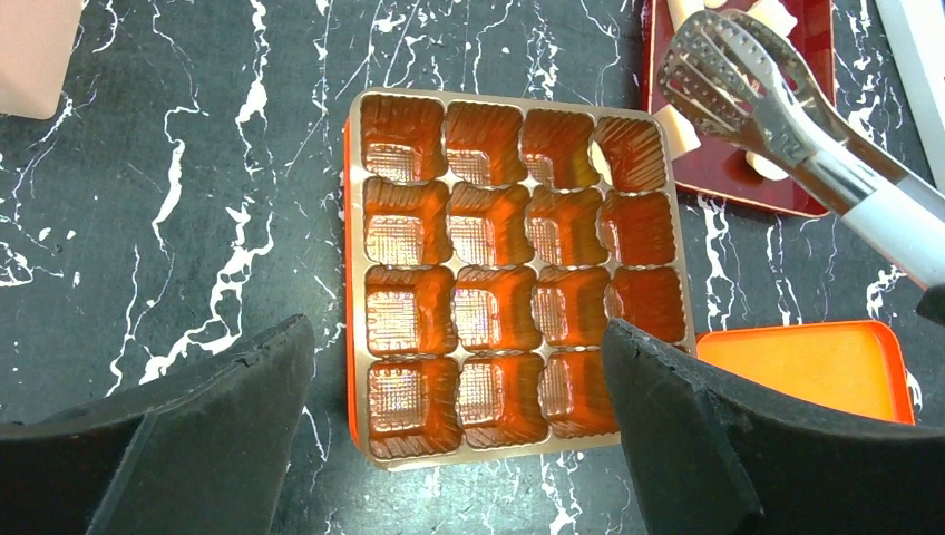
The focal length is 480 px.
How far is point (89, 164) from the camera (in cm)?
25.6
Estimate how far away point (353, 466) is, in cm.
26.4
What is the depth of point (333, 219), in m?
0.28
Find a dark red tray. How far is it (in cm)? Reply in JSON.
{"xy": [713, 172], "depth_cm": 35.7}
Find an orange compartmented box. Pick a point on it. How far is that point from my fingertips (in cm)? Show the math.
Where the fingertips would meet: at (455, 329), depth ≈ 14.9 cm
Orange compartmented box: at (480, 328), depth ≈ 28.0 cm
Forward = object depth − fingertip depth = 28.0 − 14.9 = 13.1 cm
Right of the fingertips ≈ 1.2 cm
Down from the fingertips ≈ 1.5 cm
Total distance = √(forward² + right² + down²) = √(13.1² + 1.2² + 1.5²) = 13.2 cm
